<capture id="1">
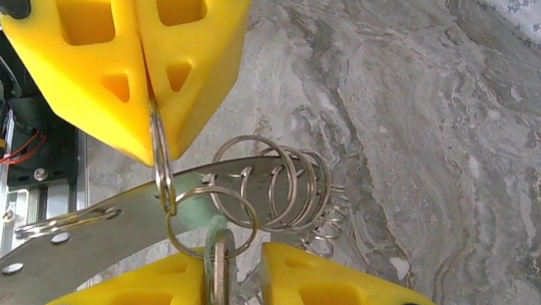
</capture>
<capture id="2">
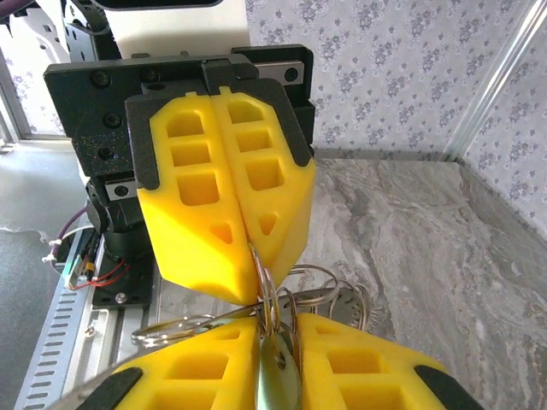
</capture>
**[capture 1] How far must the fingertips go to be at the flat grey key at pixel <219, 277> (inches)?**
0.7

